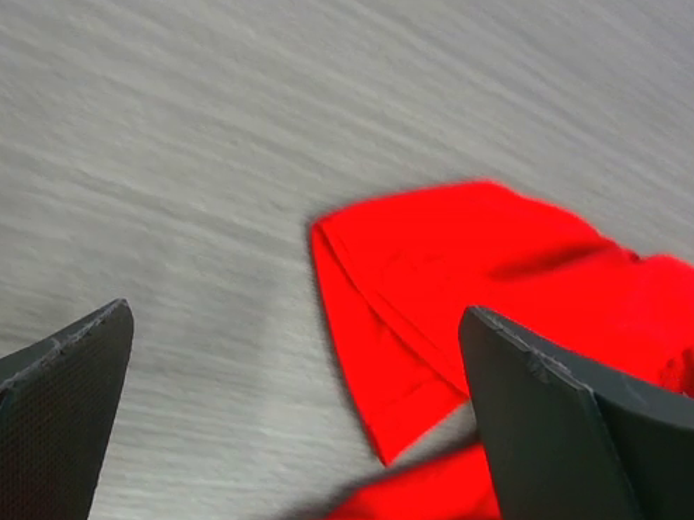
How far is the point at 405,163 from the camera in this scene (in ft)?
1.00

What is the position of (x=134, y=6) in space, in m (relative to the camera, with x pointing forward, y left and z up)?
(0.237, 0.095, 0.113)

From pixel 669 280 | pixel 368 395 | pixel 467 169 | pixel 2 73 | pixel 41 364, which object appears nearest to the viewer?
pixel 41 364

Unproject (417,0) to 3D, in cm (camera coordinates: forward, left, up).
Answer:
(32.8, -4.2, 15.5)

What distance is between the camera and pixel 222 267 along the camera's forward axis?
24.2 cm

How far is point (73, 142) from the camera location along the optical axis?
0.710ft

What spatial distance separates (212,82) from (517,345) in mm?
195

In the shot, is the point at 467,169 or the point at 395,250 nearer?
the point at 395,250

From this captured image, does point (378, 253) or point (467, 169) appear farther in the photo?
point (467, 169)

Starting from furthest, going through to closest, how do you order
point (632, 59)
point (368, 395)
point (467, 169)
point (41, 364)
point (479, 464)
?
point (632, 59) → point (467, 169) → point (479, 464) → point (368, 395) → point (41, 364)

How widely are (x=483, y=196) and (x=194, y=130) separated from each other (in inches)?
6.55

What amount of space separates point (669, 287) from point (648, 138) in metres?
0.13

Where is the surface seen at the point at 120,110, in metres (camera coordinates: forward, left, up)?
(0.228, 0.097, 0.064)

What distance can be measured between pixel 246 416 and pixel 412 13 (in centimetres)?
24.5

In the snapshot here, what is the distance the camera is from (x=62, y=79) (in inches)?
8.54

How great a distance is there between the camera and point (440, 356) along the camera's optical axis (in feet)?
0.96

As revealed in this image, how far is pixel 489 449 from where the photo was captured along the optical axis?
0.440ft

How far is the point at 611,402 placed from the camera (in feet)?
0.27

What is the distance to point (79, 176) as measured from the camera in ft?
0.71

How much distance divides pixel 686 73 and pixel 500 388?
47.7 centimetres

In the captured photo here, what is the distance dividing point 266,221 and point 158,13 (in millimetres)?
106

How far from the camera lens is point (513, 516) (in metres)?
0.12

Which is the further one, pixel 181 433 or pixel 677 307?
pixel 677 307
